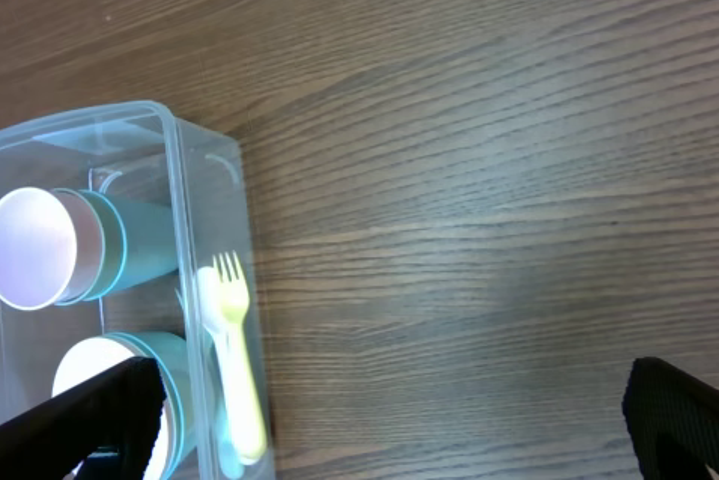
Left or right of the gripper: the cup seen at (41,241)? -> left
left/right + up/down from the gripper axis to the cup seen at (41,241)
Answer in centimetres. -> left: 21.3, down: 7.1
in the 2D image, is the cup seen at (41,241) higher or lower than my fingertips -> higher
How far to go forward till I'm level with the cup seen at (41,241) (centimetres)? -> 18.8
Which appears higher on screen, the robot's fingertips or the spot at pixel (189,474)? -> the robot's fingertips
